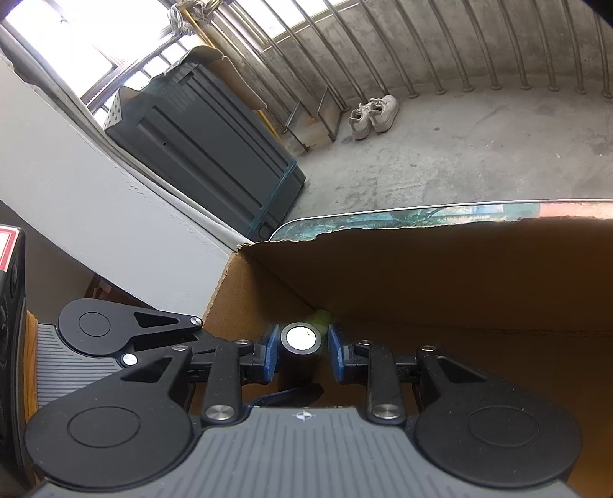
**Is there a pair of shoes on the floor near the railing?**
Yes, a pale pair.

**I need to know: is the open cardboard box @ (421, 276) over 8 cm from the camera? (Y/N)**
Y

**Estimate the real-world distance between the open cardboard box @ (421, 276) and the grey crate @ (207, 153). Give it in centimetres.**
approx. 94.6 cm

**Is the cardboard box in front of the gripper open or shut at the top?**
The cardboard box is open at the top.

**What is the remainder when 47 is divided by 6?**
The remainder is 5, because 6 times 7 is 42 and 47 minus 42 is 5.

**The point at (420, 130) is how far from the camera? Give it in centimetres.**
approx. 104.4 cm

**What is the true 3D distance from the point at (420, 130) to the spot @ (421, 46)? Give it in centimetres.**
approx. 44.3 cm

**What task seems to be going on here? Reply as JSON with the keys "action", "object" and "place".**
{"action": "picking up or putting down", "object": "small item with a round white end and a dark rim", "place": "cardboard box"}

